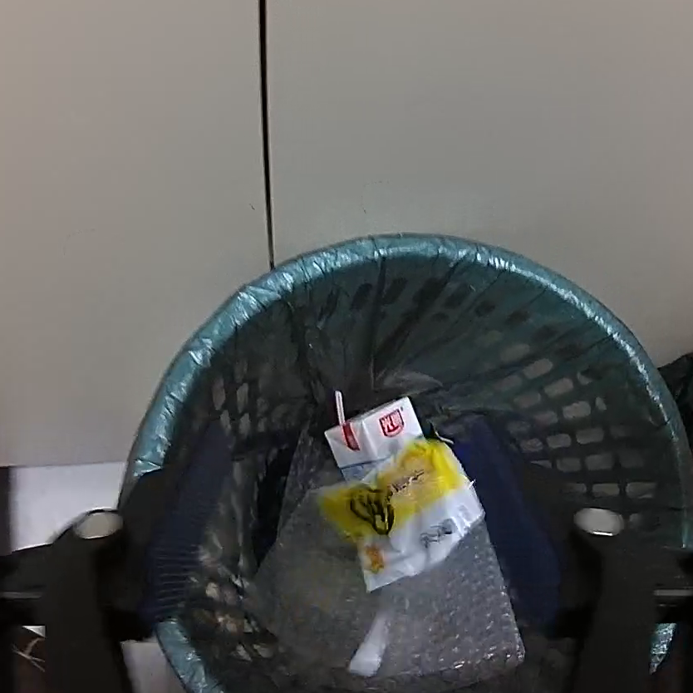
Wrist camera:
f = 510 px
How wide does the hand have to open to take the milk carton near (375, 432)? Give it in centimetres. Round it.
Answer:
around 4 cm
Estimate the actual length of the milk carton near (375, 432). Give it in centimetres. Round it.
Answer:
around 7 cm
Estimate the camera's range to the yellow-and-white wrapper near (400, 506). Give it in centimetres. Round it.
Answer:
around 33 cm
